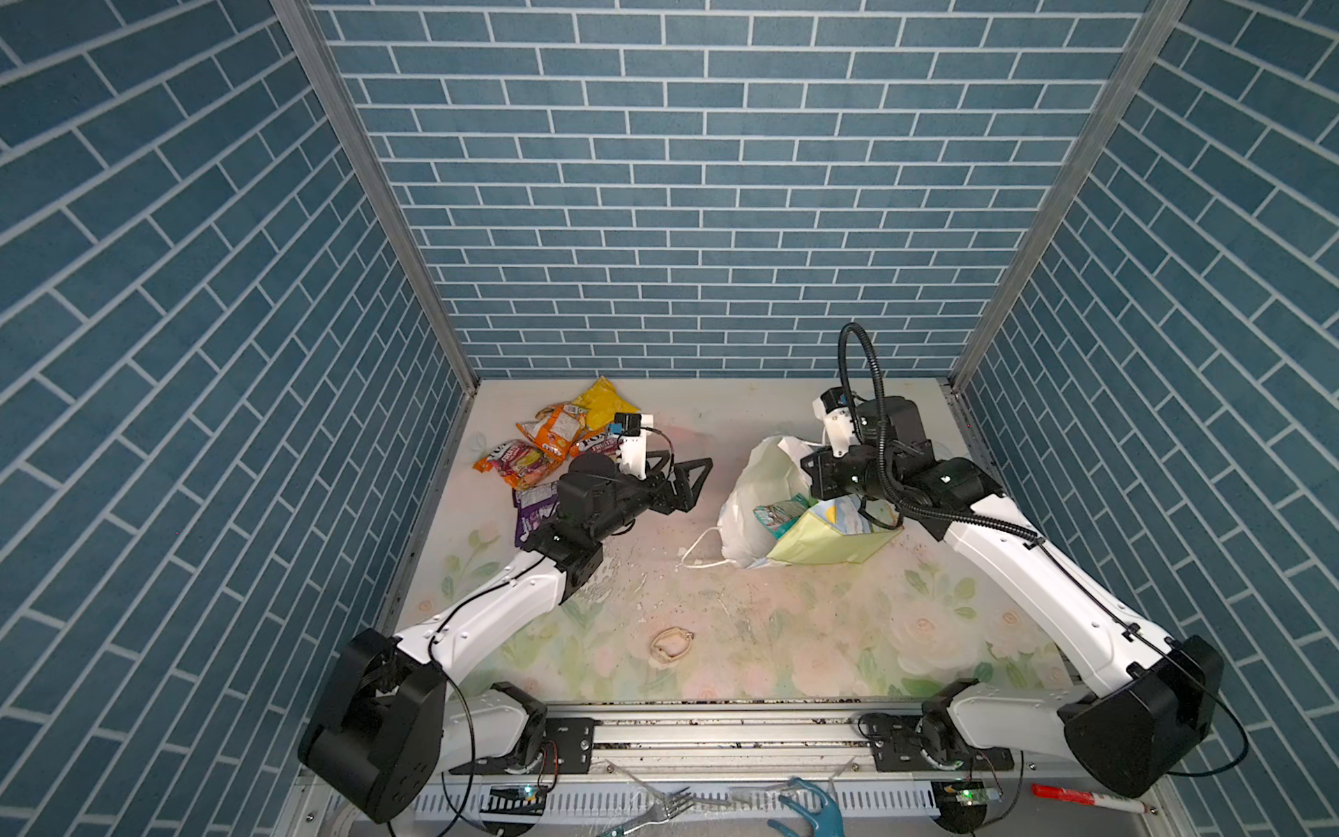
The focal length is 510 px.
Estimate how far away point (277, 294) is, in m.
0.699
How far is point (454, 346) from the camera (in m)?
1.182
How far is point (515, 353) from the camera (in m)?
1.238
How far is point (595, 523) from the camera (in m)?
0.658
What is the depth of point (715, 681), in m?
0.813
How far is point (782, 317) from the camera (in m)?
1.142
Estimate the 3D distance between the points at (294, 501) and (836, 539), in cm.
78.2
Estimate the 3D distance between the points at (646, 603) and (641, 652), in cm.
8.3
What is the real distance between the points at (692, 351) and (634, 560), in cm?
51.8
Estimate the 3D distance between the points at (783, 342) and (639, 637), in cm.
70.9
